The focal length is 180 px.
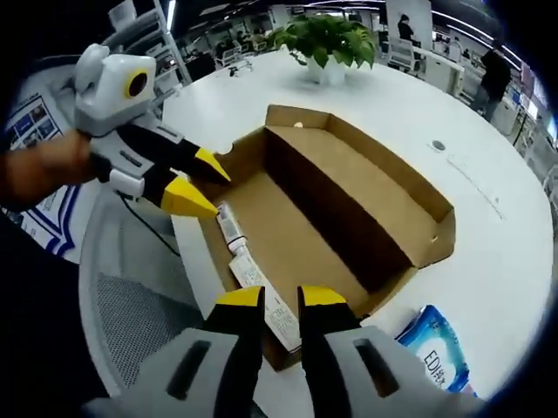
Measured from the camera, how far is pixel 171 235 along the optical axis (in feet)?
1.071

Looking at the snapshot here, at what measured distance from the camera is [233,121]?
1.668 ft

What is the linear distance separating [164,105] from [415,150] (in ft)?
4.771

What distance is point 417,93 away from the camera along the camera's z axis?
46.2 cm

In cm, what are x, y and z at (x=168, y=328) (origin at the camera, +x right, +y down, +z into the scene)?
(-15.6, 17.4, 18.0)

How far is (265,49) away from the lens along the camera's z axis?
146.94 inches

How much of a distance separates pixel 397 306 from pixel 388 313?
0.016m

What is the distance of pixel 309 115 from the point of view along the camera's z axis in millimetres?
320

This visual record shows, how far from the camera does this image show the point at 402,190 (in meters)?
0.247

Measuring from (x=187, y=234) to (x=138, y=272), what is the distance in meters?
0.121

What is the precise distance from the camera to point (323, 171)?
20.6 centimetres

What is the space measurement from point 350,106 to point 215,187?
0.422m

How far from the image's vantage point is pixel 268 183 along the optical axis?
1.082ft

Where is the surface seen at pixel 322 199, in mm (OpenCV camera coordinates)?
(56, -8, 236)

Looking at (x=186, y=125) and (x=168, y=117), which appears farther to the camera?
(x=168, y=117)

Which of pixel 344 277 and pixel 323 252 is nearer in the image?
pixel 344 277

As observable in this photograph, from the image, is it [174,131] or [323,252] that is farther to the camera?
[323,252]
